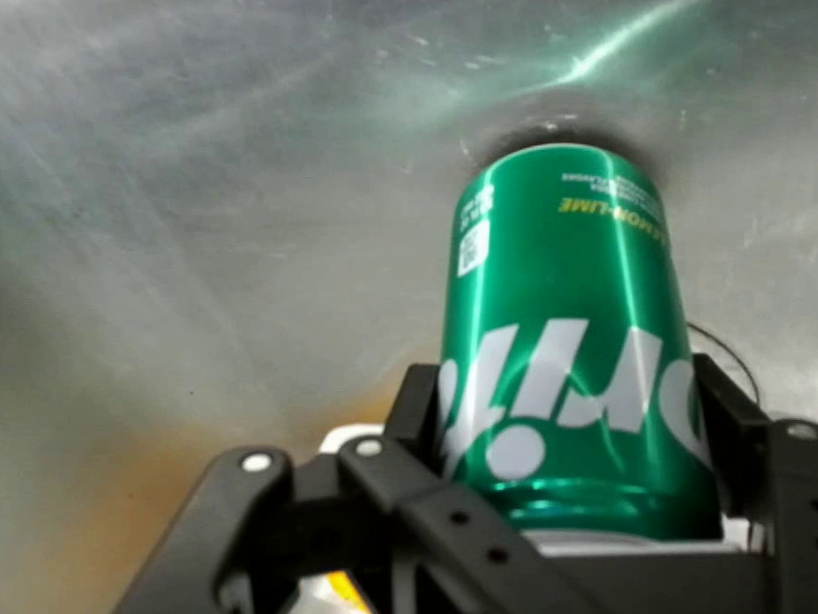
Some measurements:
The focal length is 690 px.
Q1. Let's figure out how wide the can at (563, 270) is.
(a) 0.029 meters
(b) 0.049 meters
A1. (b)

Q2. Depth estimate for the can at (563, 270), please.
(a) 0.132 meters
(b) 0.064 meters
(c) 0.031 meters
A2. (a)

